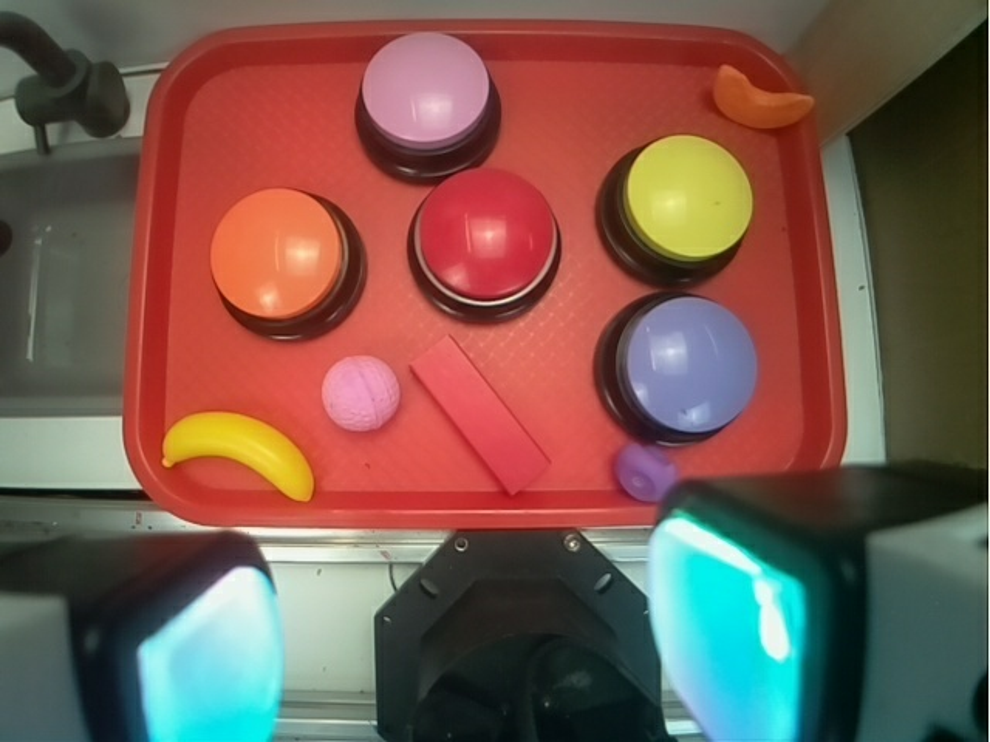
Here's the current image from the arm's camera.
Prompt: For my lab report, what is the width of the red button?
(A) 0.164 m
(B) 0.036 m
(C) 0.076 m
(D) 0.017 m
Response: C

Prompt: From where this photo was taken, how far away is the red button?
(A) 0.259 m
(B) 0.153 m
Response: A

